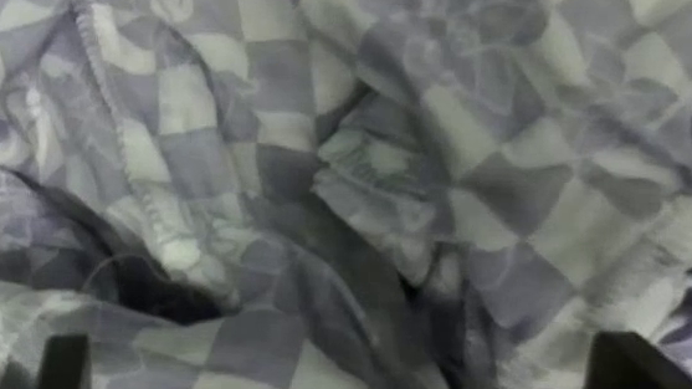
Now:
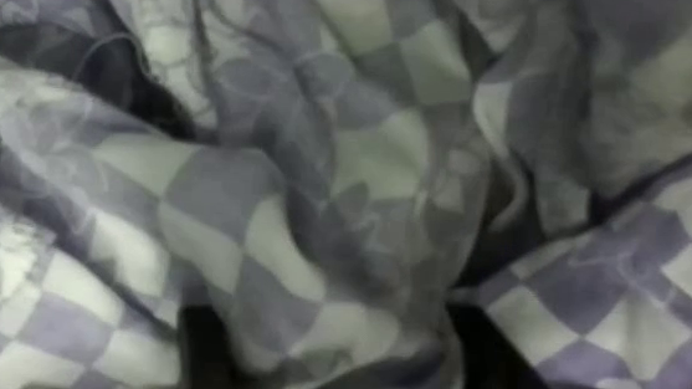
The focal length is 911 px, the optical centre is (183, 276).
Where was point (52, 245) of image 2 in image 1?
out of view
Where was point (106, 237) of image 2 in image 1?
out of view
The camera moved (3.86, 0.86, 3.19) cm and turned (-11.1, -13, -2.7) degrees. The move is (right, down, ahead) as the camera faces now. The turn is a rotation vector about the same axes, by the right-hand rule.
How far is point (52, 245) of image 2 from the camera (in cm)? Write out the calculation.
Same point in image 1: out of view, so can't triangulate
Depth ≈ 14.8 cm
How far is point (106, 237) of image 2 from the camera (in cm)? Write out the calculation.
Same point in image 1: out of view, so can't triangulate
Depth ≈ 14.5 cm
